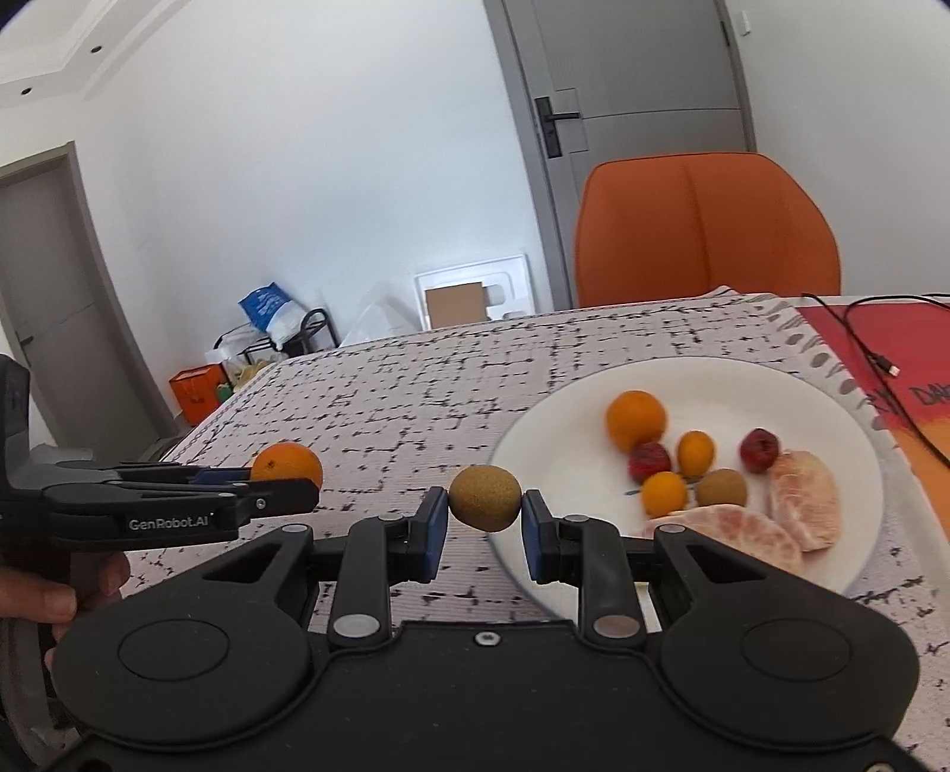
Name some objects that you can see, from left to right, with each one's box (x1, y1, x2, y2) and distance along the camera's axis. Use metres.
1. orange box: [169, 364, 227, 426], 2.172 m
2. blue white plastic bag: [240, 283, 306, 350], 1.800 m
3. brown cardboard piece: [425, 283, 488, 329], 1.739 m
4. white plate: [490, 357, 883, 619], 0.259 m
5. orange chair: [575, 153, 841, 307], 0.653 m
6. peeled pomelo segment: [642, 504, 804, 575], 0.162 m
7. peeled pomelo segment: [770, 451, 842, 552], 0.163 m

